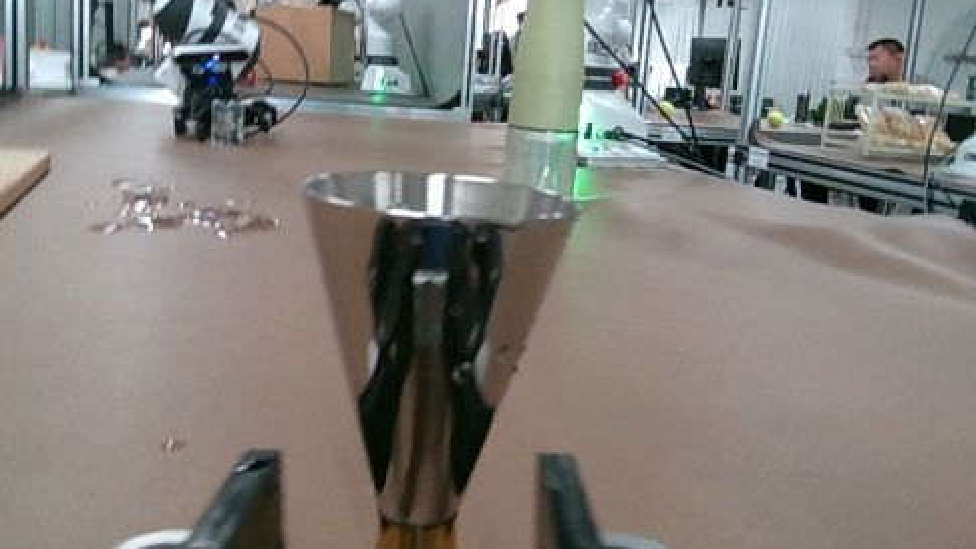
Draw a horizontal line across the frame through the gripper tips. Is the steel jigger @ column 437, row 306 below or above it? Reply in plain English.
The steel jigger @ column 437, row 306 appears above the gripper tips in the frame.
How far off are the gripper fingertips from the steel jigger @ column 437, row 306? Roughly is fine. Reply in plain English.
Straight-line range from the fingertips to the steel jigger @ column 437, row 306: 59 mm.
